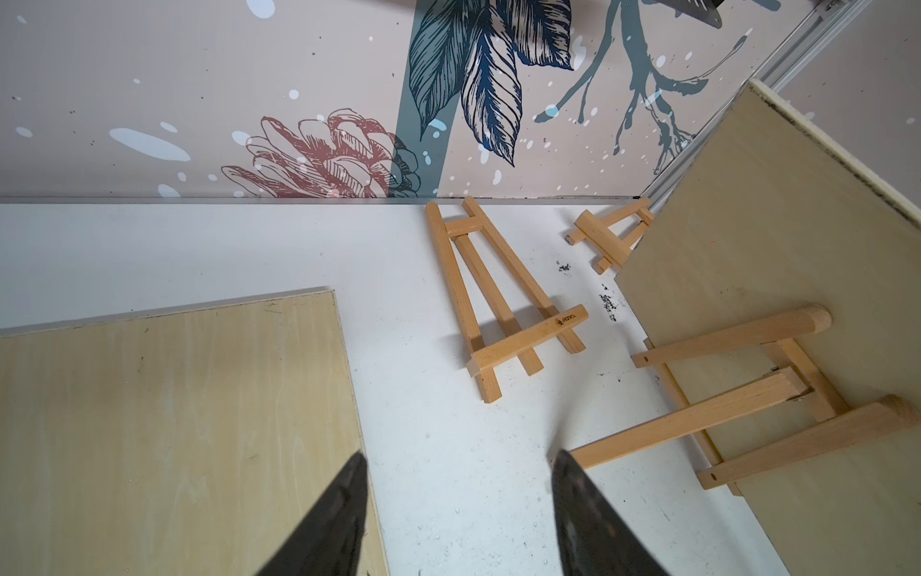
To grab the board at (797, 250), do I steer left or right?
right
Would the hand remain short of the board at (797, 250) following a 0.08 m forward move along its axis? Reply YES or NO.
YES
